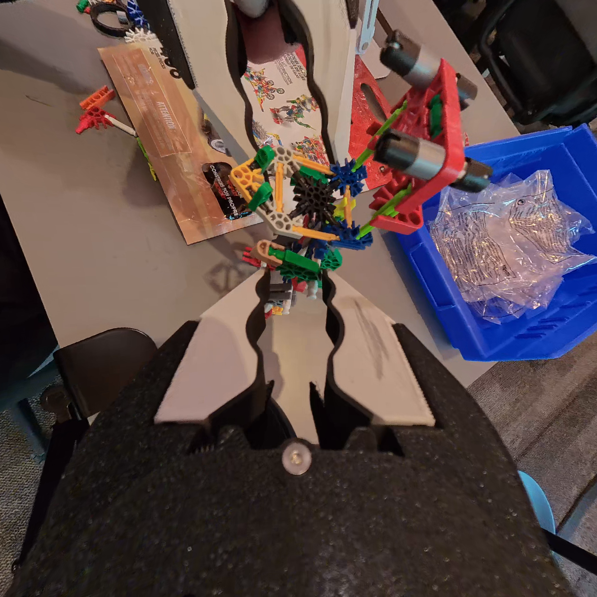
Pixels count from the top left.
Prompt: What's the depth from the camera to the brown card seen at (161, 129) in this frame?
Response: 27 cm

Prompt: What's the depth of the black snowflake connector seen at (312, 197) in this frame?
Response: 12 cm

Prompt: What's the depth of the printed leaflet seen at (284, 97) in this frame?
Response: 33 cm

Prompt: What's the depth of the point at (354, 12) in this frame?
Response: 11 cm

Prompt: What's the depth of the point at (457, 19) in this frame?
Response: 178 cm

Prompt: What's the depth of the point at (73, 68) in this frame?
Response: 27 cm

